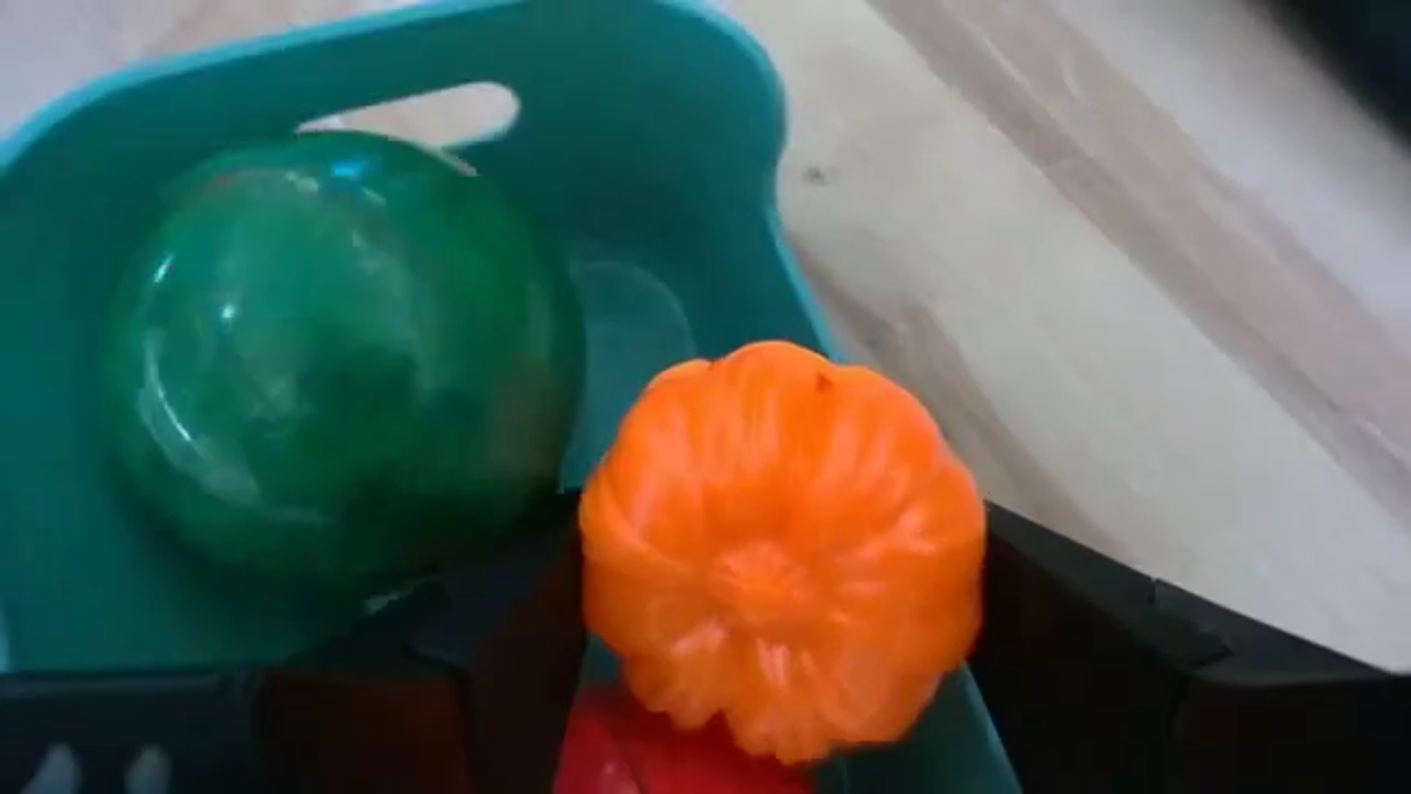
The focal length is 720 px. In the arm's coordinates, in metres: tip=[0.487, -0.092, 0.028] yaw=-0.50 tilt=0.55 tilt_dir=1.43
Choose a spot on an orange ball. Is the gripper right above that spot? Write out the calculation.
Orange ball: at (783, 541)
Where the gripper would land: (777, 528)
Error right in the picture ~ 0.005 m
Error up in the picture ~ -0.002 m
Picture right, in the arm's axes = (cos(yaw), sin(yaw)) = (cos(-0.50), sin(-0.50)) = (0.878, -0.479)
Picture up, in the arm's axes = (-sin(yaw), cos(yaw)) = (0.479, 0.878)
Move = error right * picture right + error up * picture up = 0.005 * (0.878, -0.479) + (-0.002) * (0.479, 0.878) = (0.003, -0.004) m
Target = tip + move = (0.487, -0.092) + (0.003, -0.004) = (0.490, -0.096) m
Distance to move = sqrt(0.003**2 + (-0.004)**2) = 0.005 m
Lined up (within 0.02 m)? 0.005 < 0.02, so yes
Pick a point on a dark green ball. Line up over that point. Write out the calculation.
Dark green ball: at (334, 356)
Where the gripper would land: (777, 528)
Error right in the picture ~ -0.047 m
Error up in the picture ~ 0.019 m
Picture right, in the arm's axes = (cos(yaw), sin(yaw)) = (cos(-0.50), sin(-0.50)) = (0.878, -0.479)
Picture up, in the arm's axes = (-sin(yaw), cos(yaw)) = (0.479, 0.878)
Move = error right * picture right + error up * picture up = -0.047 * (0.878, -0.479) + 0.019 * (0.479, 0.878) = (-0.032, 0.039) m
Target = tip + move = (0.487, -0.092) + (-0.032, 0.039) = (0.455, -0.053) m
Distance to move = sqrt((-0.032)**2 + 0.039**2) = 0.050 m
Lined up to begin with (within 0.02 m)? 0.050 >= 0.02, so no
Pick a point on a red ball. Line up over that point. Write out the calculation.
Red ball: at (664, 757)
Where the gripper would land: (777, 528)
Error right in the picture ~ -0.013 m
Error up in the picture ~ -0.029 m
Picture right, in the arm's axes = (cos(yaw), sin(yaw)) = (cos(-0.50), sin(-0.50)) = (0.878, -0.479)
Picture up, in the arm's axes = (-sin(yaw), cos(yaw)) = (0.479, 0.878)
Move = error right * picture right + error up * picture up = -0.013 * (0.878, -0.479) + (-0.029) * (0.479, 0.878) = (-0.025, -0.019) m
Target = tip + move = (0.487, -0.092) + (-0.025, -0.019) = (0.462, -0.111) m
Distance to move = sqrt((-0.025)**2 + (-0.019)**2) = 0.031 m
Lined up to begin with (within 0.02 m)? 0.031 >= 0.02, so no
